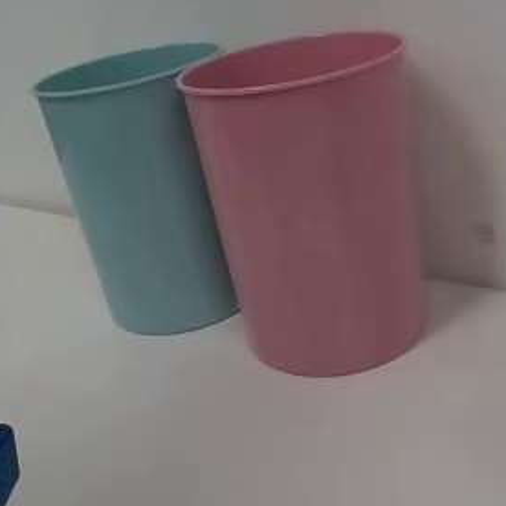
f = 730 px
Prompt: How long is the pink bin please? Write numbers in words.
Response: twenty-six centimetres

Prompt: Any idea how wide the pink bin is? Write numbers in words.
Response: fourteen centimetres

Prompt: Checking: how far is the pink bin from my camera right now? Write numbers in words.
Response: forty-seven centimetres

